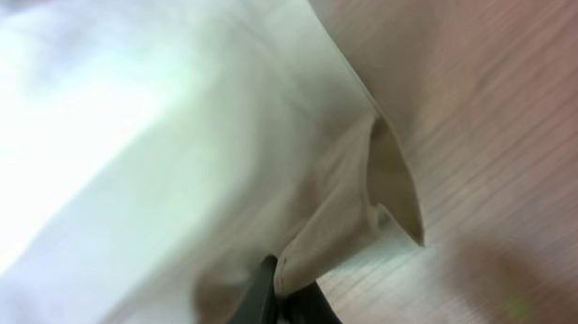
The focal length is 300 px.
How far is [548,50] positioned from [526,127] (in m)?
0.041

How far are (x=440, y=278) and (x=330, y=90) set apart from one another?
14.9 centimetres

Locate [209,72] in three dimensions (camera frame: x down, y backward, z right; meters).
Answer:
(-0.050, -0.168, -0.045)

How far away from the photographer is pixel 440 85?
0.169m

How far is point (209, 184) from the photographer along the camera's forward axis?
0.189 meters

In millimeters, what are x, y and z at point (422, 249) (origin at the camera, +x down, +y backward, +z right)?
(58, -201, 88)

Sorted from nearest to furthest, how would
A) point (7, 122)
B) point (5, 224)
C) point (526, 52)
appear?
point (526, 52)
point (7, 122)
point (5, 224)

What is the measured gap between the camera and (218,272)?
209 millimetres

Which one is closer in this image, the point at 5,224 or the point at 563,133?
the point at 563,133

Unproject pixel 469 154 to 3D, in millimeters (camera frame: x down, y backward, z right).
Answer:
(-4, -180, 106)

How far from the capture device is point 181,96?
6.82 inches

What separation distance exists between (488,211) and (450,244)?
0.031 m

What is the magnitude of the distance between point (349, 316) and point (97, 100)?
0.222 meters

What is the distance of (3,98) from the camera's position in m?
0.177

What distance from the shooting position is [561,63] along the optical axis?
16.3 centimetres

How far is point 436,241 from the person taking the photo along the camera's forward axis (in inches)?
7.83

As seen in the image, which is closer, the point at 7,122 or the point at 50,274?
the point at 7,122

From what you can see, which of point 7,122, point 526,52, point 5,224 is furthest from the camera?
point 5,224

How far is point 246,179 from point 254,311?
0.427 feet

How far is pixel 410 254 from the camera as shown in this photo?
0.202 meters

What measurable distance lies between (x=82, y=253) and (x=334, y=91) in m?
0.205

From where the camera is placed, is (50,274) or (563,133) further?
(50,274)

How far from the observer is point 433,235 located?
198 millimetres
